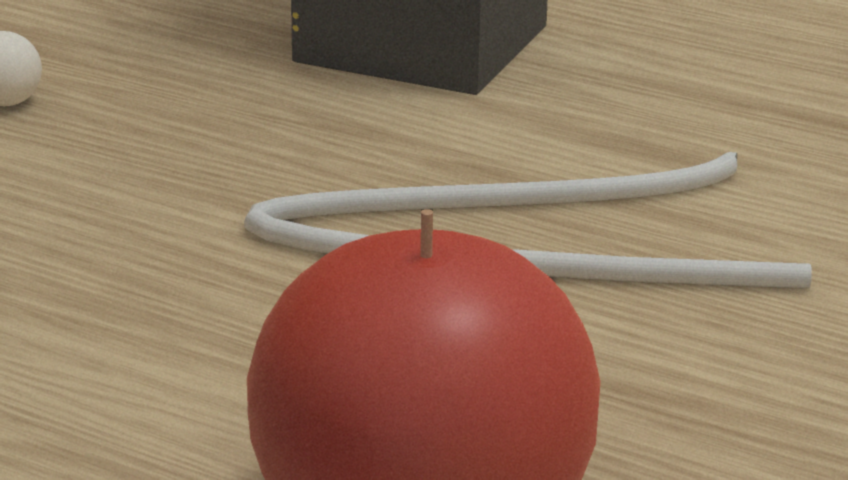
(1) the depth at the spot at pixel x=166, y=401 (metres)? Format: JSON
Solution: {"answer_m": 0.477}
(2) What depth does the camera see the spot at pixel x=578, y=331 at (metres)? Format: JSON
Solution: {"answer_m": 0.403}
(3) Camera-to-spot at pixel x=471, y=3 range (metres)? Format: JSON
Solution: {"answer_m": 0.634}
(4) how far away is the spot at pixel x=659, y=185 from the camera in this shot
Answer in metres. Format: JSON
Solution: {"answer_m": 0.580}
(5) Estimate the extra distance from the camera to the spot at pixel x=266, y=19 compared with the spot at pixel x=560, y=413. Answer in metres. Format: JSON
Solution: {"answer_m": 0.321}
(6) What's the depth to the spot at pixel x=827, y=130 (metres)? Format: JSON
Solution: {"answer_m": 0.629}
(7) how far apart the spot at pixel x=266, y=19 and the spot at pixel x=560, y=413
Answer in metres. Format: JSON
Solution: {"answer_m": 0.352}
